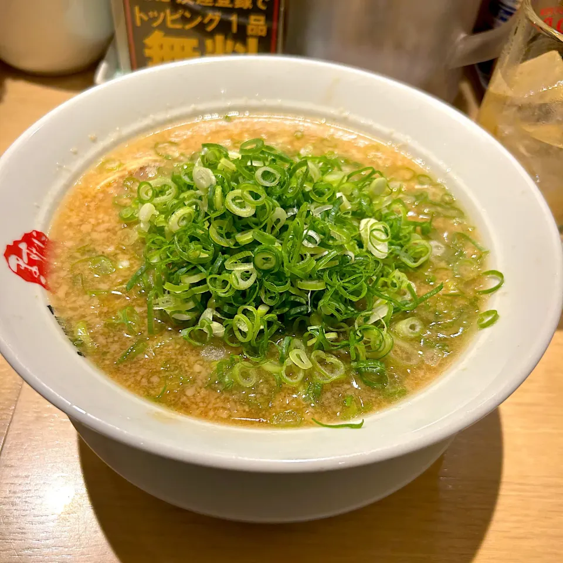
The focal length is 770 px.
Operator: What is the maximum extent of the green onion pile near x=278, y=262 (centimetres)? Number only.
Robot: 14.0
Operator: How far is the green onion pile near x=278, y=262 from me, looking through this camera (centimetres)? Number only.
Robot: 26.9
